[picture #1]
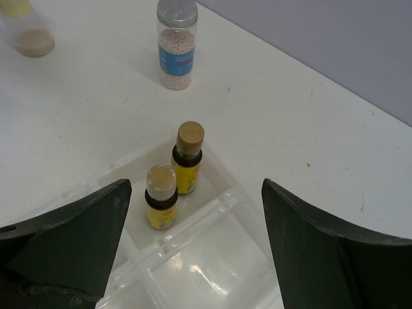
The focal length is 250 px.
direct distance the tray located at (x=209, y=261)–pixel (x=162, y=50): 33.0 cm.
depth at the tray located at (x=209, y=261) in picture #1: 35.8 cm.
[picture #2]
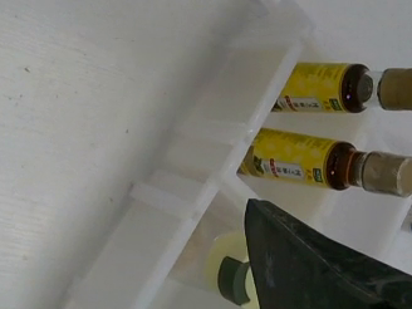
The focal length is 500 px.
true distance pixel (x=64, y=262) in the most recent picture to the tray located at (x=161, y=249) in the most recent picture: 8.5 cm.
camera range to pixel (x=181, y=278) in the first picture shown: 34.3 cm.
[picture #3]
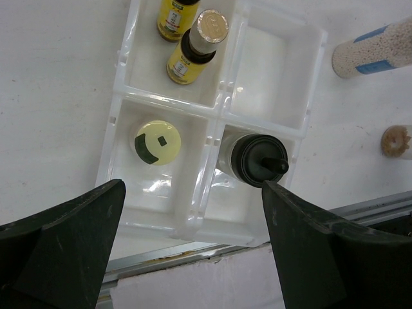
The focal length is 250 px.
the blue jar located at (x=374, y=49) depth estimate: 34.2 cm.
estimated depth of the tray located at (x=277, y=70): 39.4 cm.
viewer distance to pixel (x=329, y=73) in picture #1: 53.6 cm.
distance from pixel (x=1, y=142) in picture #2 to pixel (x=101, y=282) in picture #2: 12.8 cm.
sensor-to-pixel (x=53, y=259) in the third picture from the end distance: 7.5 cm.
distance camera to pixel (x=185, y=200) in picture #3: 33.1 cm.
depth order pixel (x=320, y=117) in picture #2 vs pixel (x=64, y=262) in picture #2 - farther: Pixel (x=320, y=117) in picture #2.
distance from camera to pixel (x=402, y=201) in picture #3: 49.8 cm.
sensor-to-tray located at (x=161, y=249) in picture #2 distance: 33.8 cm.
